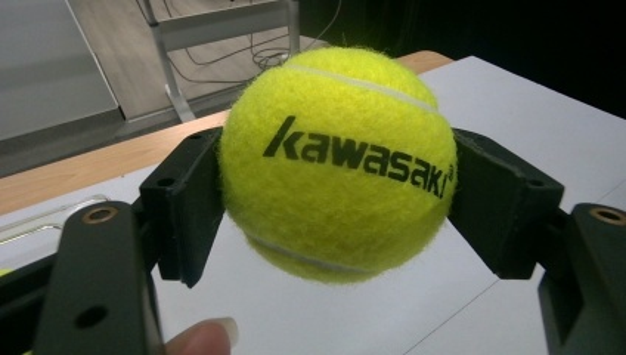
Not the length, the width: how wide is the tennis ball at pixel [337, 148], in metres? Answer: about 0.052 metres
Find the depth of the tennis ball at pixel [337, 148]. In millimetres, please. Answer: about 61 millimetres
